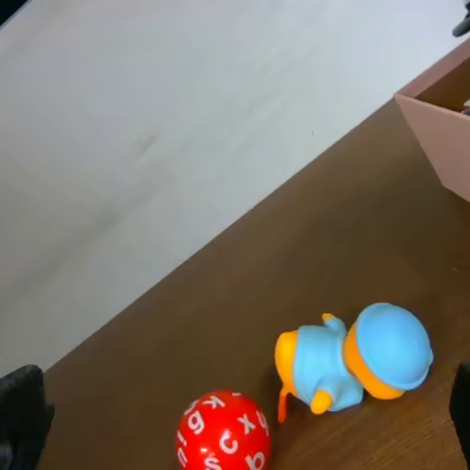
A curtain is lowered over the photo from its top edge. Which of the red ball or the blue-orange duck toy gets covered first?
the blue-orange duck toy
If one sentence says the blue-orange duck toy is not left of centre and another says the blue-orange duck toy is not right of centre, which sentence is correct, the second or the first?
the first
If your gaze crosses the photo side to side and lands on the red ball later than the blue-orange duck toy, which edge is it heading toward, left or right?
left
